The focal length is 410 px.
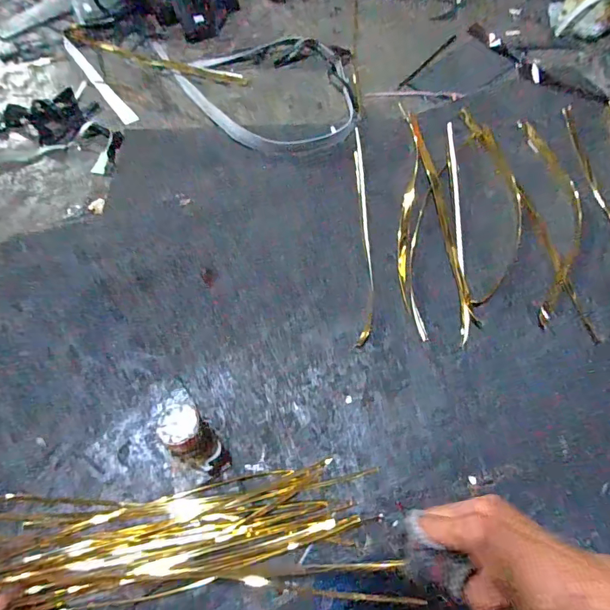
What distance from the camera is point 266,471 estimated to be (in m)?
0.599

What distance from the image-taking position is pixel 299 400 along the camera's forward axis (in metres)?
0.640

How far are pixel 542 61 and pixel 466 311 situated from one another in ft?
2.220

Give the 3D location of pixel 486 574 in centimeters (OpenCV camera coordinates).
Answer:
(13.8, 20.5, 31.0)

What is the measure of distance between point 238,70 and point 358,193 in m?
0.471

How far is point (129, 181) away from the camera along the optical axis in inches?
32.70

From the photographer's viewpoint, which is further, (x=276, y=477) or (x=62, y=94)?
(x=62, y=94)

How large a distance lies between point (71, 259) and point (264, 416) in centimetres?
44.5

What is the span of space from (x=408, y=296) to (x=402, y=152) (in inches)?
12.20

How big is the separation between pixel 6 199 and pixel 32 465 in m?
0.510

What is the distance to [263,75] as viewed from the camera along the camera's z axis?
961 mm

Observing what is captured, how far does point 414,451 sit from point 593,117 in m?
0.777

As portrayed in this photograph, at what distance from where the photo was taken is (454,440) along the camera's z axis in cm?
61.8

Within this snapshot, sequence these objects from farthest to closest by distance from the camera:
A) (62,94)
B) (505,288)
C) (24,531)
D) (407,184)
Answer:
(62,94), (407,184), (505,288), (24,531)

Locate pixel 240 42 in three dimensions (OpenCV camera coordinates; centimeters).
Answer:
(-16.1, -65.4, 101.5)

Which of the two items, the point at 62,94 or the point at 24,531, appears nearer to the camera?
the point at 24,531

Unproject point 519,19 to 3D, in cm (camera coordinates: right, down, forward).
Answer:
(54.6, -72.6, 103.7)

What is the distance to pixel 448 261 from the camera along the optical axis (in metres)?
0.712

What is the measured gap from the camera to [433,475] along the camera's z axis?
59.7 centimetres

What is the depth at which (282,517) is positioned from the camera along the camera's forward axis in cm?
57.5

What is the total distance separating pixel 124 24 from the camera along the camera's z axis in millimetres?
1028

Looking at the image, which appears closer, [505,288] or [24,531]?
[24,531]

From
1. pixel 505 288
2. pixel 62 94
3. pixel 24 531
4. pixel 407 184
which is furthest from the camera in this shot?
pixel 62 94
